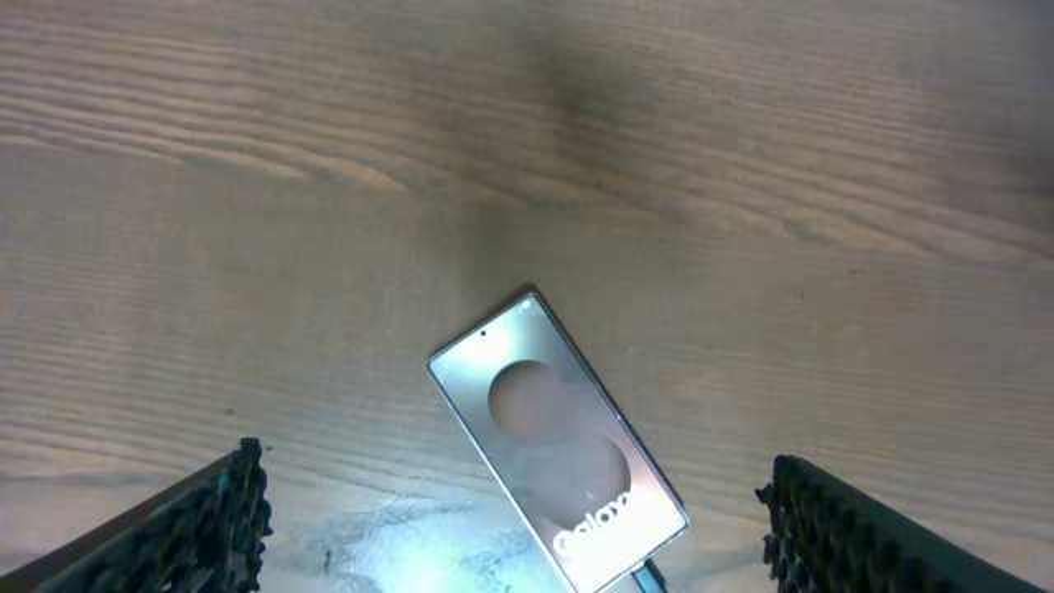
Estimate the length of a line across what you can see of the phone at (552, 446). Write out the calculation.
Actual span: about 7.8 cm
Edges: (501, 481), (615, 404)
Apparent span = sqrt((615 - 501)^2 + (481 - 404)^2) = 138 px
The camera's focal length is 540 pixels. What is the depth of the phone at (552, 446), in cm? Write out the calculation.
Depth = focal length * actual span / apparent span = 540 * 7.8 / 138 = 30.5 cm
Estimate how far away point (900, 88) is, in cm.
36.8
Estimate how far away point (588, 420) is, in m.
0.310
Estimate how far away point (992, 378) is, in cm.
34.0
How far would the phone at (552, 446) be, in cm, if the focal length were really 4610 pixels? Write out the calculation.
Depth = focal length * actual span / apparent span = 4610 * 7.8 / 138 = 260.6 cm
